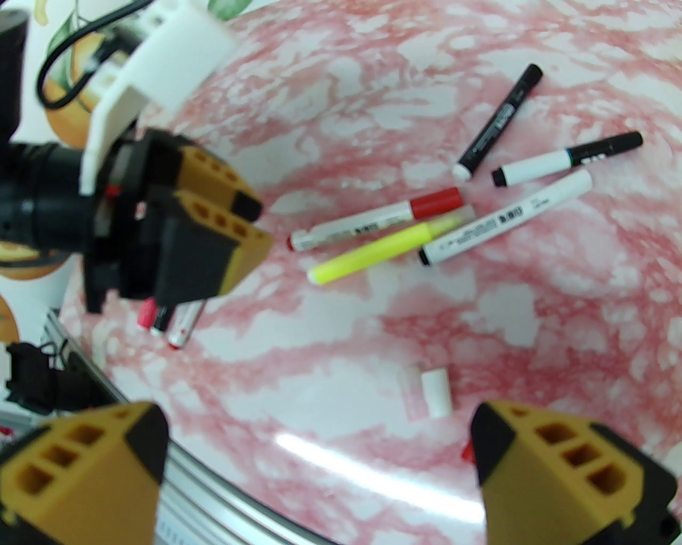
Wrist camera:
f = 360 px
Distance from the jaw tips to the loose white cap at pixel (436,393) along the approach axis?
approx. 81 mm
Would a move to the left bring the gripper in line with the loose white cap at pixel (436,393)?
no
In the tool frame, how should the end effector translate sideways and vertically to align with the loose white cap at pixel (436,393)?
right by 70 mm, down by 82 mm
